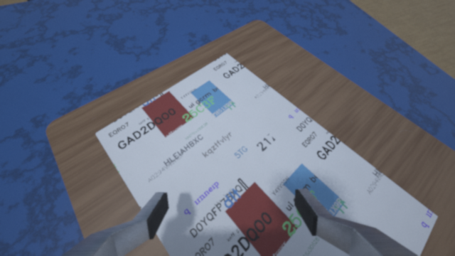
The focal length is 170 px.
* **closer object to fingertips point column 74, row 210 vs the book @ column 249, row 171:** book @ column 249, row 171
* **up-down alignment to point column 403, row 65, tool frame (cm):** up by 11
* **point column 3, row 144 depth along approach from the fingertips (cm):** 8
